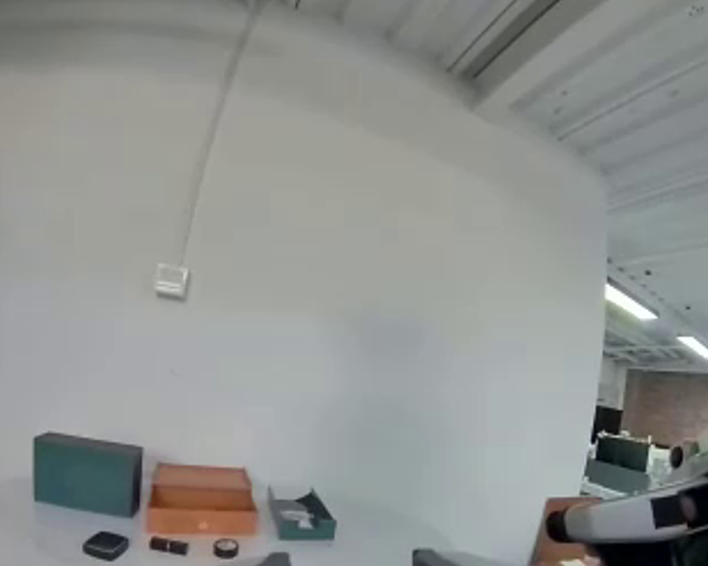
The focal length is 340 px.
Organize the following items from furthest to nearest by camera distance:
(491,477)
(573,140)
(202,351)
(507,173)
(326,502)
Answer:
(573,140), (507,173), (491,477), (202,351), (326,502)

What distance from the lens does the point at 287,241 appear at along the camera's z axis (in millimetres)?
1118

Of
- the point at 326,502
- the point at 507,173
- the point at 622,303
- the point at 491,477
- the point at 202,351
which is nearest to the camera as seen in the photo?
the point at 326,502

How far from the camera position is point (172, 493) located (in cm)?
63.5

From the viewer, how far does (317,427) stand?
1012 mm

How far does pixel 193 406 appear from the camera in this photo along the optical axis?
90.5 cm

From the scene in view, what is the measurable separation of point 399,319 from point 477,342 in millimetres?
350

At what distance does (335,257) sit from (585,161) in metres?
1.654

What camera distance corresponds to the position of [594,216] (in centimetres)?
175.6

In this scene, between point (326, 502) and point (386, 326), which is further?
point (386, 326)

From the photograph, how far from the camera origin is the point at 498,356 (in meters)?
1.318

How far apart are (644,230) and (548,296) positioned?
4.943ft

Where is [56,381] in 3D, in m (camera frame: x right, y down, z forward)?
(-0.866, 0.229, 0.786)

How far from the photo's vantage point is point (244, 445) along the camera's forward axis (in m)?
0.924

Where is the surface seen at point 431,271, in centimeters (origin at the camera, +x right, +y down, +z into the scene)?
(28.4, -4.7, 128.1)

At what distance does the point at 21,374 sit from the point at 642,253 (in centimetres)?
376.4

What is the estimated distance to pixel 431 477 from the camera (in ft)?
3.630

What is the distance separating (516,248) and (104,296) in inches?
60.71

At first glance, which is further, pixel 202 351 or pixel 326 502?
pixel 202 351

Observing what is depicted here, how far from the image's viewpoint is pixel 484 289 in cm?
135.5

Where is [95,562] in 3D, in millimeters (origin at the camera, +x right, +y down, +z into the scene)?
(-440, 429, 359)

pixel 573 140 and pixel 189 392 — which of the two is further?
pixel 573 140

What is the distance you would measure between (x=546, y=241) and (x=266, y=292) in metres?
1.281
